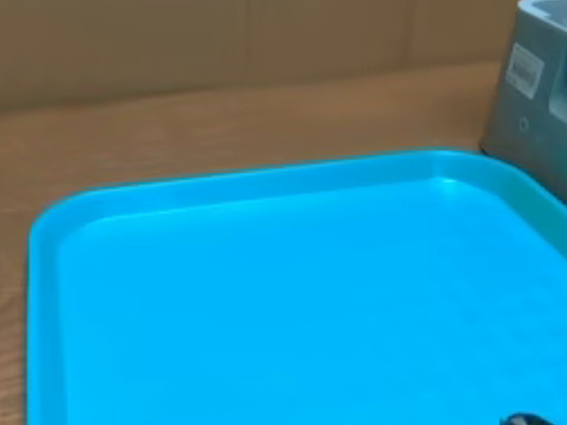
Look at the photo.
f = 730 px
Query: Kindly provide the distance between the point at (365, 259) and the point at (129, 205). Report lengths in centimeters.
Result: 14.5
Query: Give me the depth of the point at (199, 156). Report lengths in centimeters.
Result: 52.2
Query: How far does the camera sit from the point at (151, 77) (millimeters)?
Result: 612
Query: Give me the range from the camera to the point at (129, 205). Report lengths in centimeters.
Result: 44.9
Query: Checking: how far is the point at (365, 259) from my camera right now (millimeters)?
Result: 423
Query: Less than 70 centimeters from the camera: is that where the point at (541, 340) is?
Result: yes
